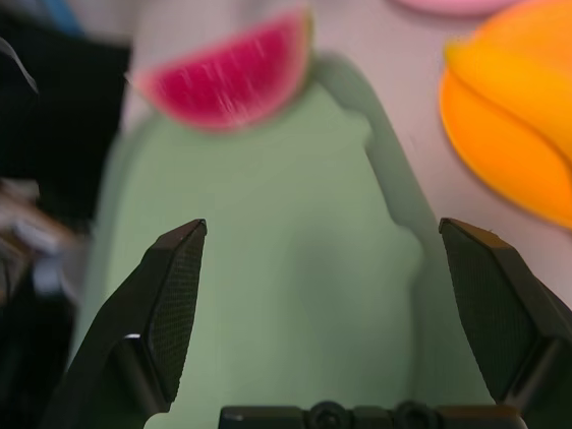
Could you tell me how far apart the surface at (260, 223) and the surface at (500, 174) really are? approx. 0.133 m
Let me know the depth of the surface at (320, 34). approx. 0.312 m
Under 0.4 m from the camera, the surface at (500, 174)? yep
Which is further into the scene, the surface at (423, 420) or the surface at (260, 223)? the surface at (260, 223)
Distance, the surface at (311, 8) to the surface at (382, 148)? approx. 0.165 m
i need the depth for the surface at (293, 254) approx. 0.222 m
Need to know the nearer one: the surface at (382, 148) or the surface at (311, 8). the surface at (382, 148)
